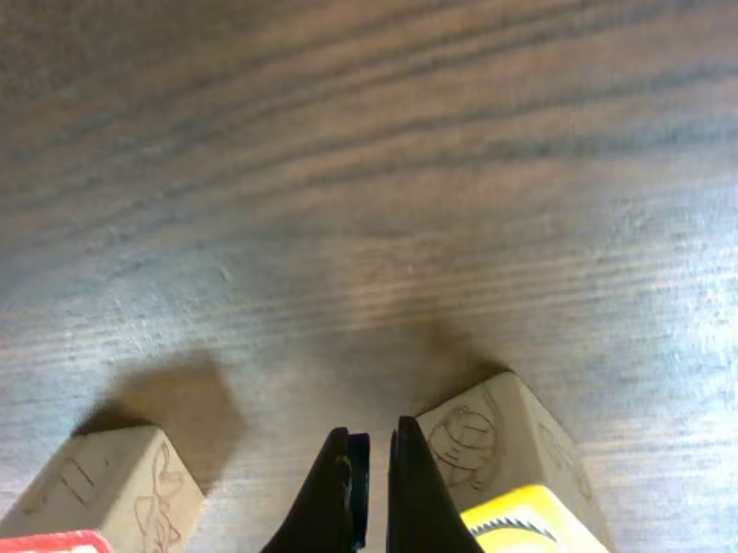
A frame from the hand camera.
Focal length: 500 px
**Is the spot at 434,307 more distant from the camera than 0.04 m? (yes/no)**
yes

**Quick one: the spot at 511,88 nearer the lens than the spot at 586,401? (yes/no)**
yes

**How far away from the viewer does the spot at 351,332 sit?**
0.108 m

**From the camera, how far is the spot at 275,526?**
0.142 m

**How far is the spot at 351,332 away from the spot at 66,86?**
0.071 m

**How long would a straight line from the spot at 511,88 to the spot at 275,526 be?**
0.129 m

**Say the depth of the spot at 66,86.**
0.088 m

